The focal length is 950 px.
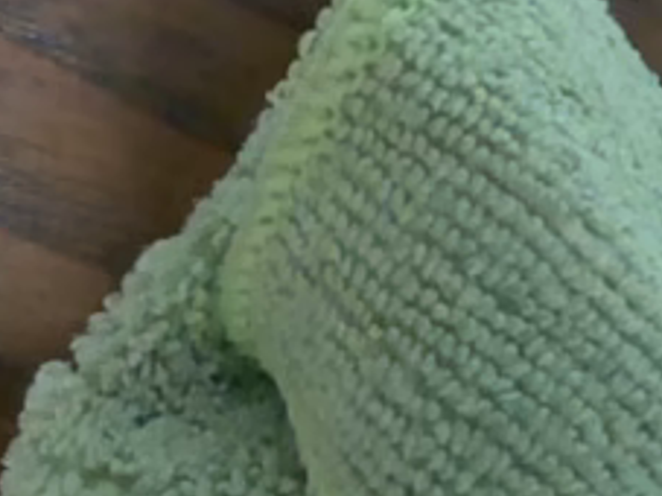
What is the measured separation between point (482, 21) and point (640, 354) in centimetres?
3.3

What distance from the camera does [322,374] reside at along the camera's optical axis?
0.080 metres

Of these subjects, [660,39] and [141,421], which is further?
[660,39]

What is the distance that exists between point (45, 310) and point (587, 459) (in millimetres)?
50

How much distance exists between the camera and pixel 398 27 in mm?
84

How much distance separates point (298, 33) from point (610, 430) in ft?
0.154

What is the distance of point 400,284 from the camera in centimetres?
8.1

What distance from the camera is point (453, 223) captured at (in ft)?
0.268

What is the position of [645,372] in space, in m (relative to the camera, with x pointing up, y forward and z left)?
(-0.011, 0.084, -0.028)

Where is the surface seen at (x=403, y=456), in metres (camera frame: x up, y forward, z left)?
(-0.018, 0.079, -0.006)

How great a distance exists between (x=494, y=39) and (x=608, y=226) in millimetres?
20

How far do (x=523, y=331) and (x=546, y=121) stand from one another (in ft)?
0.064

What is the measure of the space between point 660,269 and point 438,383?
0.026m

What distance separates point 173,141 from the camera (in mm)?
89

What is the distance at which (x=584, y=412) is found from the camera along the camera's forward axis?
0.082m

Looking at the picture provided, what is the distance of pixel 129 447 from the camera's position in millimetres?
81

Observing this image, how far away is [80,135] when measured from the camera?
86 millimetres

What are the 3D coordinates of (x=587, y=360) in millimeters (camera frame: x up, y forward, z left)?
(-10, 82, -22)

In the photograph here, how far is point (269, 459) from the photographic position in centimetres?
8.3

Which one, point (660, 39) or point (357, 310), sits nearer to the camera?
point (357, 310)
